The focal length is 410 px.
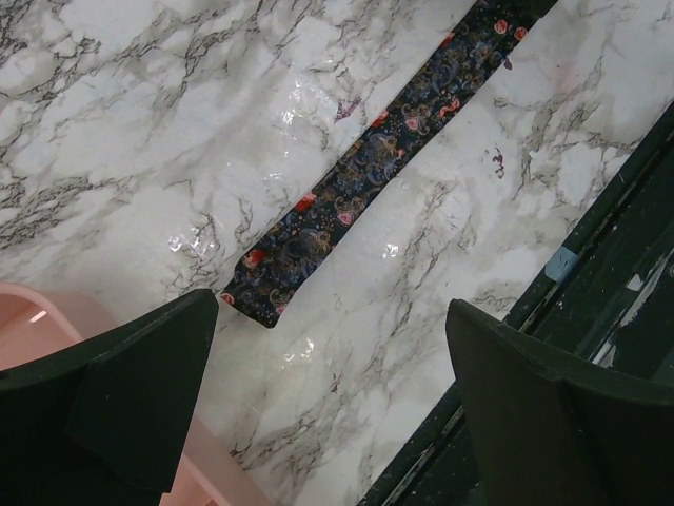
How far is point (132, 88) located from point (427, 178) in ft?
0.714

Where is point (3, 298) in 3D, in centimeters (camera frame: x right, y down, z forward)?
(-16.0, 1.9, 19.4)

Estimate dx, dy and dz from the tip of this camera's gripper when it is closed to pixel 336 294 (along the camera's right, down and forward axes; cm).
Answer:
(0.4, 0.8, 15.6)

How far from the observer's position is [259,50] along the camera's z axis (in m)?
0.290

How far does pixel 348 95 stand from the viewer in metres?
0.306

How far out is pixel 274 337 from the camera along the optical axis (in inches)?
11.58

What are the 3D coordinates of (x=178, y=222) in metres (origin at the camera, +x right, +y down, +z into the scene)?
(-0.109, -0.024, 0.278)

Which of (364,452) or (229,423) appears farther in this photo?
(364,452)

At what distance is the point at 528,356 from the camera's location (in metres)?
0.089

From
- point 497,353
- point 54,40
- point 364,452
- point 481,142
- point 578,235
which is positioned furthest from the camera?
point 578,235

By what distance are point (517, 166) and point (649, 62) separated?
17.2 centimetres

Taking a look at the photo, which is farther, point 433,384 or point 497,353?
point 433,384

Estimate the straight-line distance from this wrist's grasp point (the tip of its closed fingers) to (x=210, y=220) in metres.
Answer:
0.164

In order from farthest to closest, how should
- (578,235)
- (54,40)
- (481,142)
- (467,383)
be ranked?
1. (578,235)
2. (481,142)
3. (54,40)
4. (467,383)

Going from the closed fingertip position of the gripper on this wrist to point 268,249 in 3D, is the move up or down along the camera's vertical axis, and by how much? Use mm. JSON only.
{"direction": "up", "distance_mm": 25}

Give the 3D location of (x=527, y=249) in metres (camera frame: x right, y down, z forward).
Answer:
(0.157, -0.007, 0.344)

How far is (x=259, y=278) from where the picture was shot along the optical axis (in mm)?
263

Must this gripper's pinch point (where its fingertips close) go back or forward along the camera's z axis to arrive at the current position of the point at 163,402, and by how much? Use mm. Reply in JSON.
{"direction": "back", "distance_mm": 39}

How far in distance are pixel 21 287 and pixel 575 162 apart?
1.310ft

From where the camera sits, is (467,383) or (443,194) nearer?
(467,383)

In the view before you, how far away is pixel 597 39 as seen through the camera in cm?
36.0

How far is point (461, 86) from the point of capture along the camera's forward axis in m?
0.317

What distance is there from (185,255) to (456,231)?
204 mm

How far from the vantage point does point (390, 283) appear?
31.5 centimetres

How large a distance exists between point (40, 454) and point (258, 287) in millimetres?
193

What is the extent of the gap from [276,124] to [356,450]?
247 mm

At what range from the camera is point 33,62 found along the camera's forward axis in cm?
25.6
